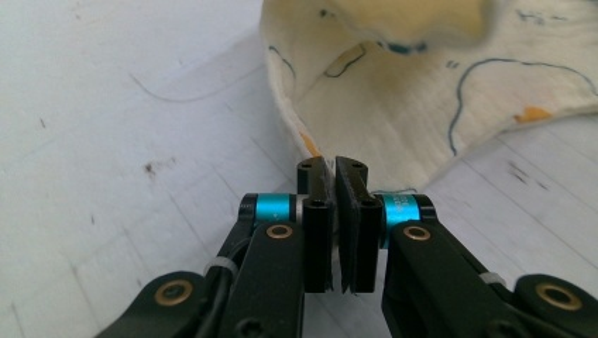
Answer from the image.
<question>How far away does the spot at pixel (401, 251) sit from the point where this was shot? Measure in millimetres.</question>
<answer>Depth: 66 mm.</answer>
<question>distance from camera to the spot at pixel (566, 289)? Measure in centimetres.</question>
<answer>Approximately 5.5 cm.</answer>
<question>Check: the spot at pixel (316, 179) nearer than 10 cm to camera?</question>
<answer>Yes</answer>
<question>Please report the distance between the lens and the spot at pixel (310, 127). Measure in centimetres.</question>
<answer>It's about 11.6 cm away.</answer>
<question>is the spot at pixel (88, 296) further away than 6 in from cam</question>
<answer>No</answer>
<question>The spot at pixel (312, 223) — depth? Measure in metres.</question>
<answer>About 0.077 m.</answer>
